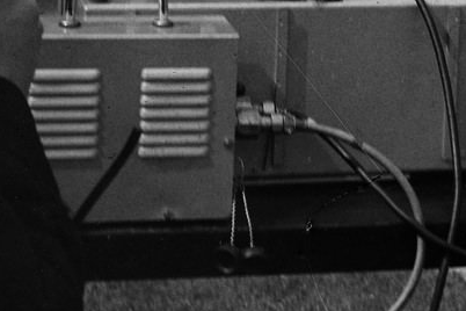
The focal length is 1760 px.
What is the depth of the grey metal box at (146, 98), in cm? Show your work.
Opposite edges: (133, 13), (133, 223)
Actual span ≈ 21.7 cm
Apparent span = 223 − 13 = 210 px
Depth = focal length × actual span ÷ apparent span = 1760 × 21.7 ÷ 210 = 181.9 cm
